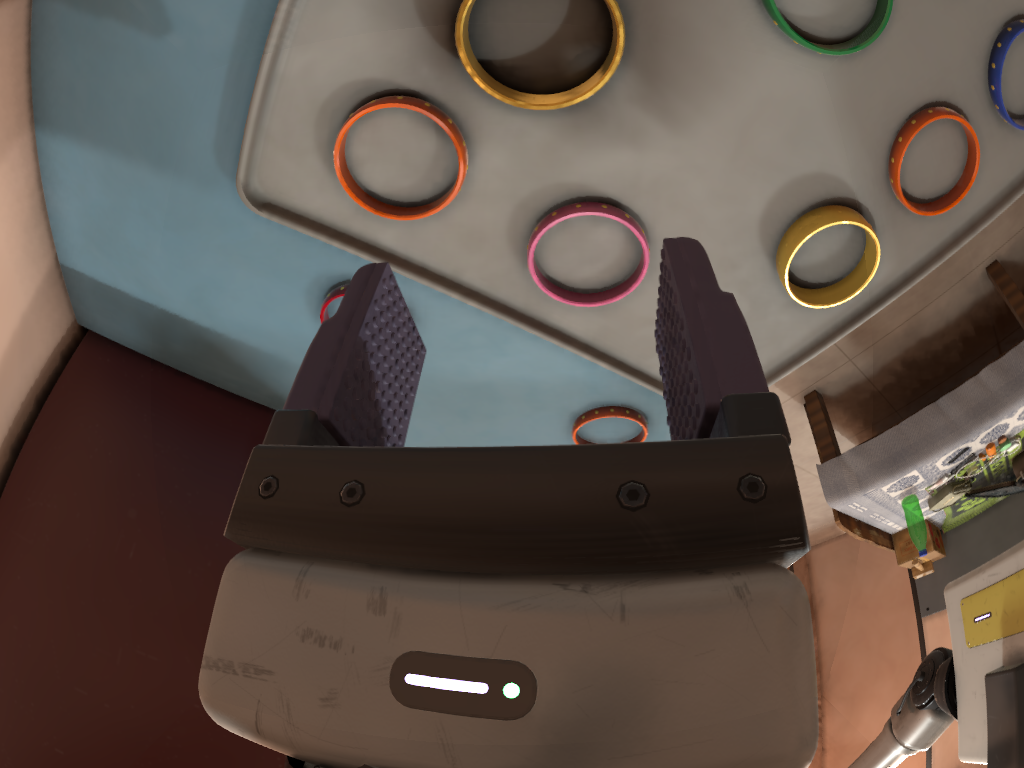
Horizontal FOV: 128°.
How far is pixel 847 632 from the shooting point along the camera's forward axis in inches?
98.60

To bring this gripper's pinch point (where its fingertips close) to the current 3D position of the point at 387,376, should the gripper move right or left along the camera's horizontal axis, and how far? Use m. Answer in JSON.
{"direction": "left", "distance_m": 0.038}

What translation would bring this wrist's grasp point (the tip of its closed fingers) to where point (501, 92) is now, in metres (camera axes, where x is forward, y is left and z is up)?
(0.019, 0.009, 0.084)

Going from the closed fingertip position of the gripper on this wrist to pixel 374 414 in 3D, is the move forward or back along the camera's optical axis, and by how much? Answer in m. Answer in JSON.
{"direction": "back", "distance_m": 0.020}

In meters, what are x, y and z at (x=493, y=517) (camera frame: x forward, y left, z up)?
(0.063, 0.003, -0.019)

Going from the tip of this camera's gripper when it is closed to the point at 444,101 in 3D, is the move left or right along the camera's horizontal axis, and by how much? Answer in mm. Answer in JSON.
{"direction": "left", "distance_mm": 32}

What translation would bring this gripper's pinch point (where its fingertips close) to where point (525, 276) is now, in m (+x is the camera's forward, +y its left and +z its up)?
(0.106, -0.002, 0.032)

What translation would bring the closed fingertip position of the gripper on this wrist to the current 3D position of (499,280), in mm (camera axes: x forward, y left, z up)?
(109, 12, 30)

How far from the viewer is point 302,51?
0.140 meters

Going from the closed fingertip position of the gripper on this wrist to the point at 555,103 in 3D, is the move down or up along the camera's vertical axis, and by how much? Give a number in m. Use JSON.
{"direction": "up", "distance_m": 0.080}

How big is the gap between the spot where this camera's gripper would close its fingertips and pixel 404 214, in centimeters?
10.5

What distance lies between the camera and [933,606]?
1437mm

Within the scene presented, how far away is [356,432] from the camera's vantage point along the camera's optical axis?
100mm

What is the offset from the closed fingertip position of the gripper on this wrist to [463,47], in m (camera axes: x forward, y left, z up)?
(0.003, 0.022, 0.095)

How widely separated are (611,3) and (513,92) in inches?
2.08

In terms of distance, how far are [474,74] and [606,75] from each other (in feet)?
0.156

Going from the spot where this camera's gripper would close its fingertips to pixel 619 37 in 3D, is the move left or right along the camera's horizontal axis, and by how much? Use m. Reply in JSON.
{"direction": "right", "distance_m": 0.032}

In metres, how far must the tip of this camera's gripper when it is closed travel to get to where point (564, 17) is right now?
0.111

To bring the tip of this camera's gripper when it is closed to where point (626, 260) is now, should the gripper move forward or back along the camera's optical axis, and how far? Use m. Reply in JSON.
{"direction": "forward", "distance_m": 0.092}
